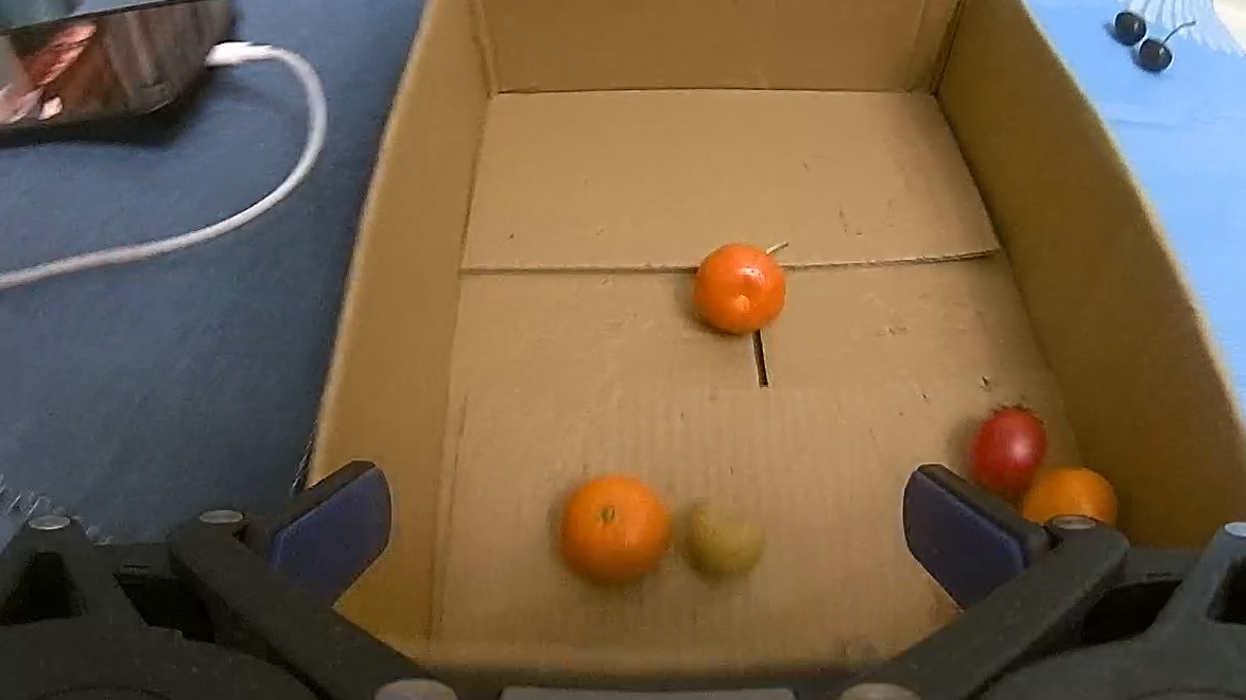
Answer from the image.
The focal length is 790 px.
1. which is smaller irl, the orange fruit at (618, 526) or the pale fruit at (724, 545)
The pale fruit.
2. With the cardboard box at (611, 109) as the fixed target, is the orange fruit at (618, 526) moved down or up in the image?
Up.
3. To place the orange fruit at (618, 526) at the red tomato at (1006, 454), which direction across the image would it travel, left or right?
Right.
4. If we moved the phone instead of the camera, which way sideways would it need to go to be horizontally centred in the photo?
Right.
5. in the frame, does the cardboard box at (611, 109) sit left or right of the phone?
Right.
